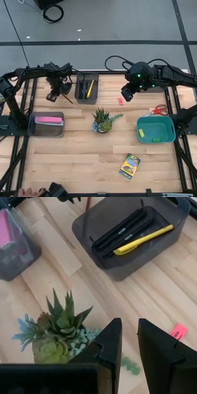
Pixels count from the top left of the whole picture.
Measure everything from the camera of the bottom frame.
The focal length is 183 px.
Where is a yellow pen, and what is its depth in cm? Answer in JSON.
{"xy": [144, 239], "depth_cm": 38.5}
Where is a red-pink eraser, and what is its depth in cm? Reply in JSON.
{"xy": [178, 330], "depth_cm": 33.3}
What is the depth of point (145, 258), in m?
0.374
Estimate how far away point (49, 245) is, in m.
0.464
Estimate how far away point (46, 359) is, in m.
0.295
